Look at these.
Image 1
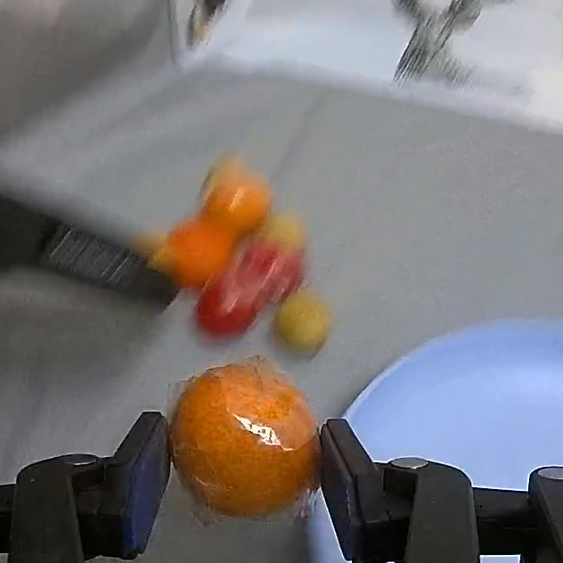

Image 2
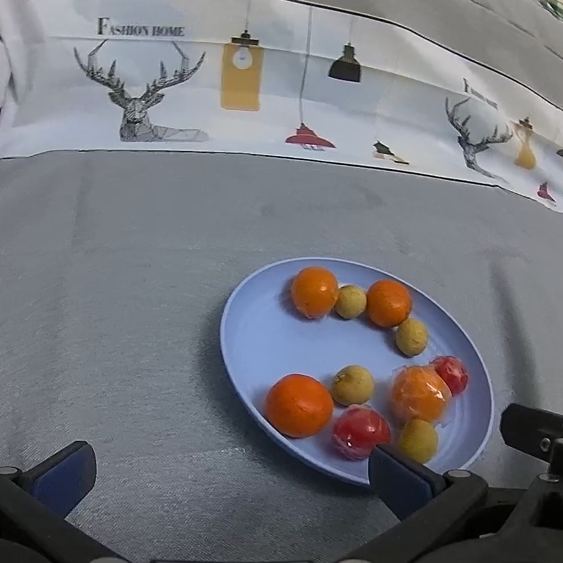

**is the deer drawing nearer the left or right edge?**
left

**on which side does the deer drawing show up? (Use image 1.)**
right

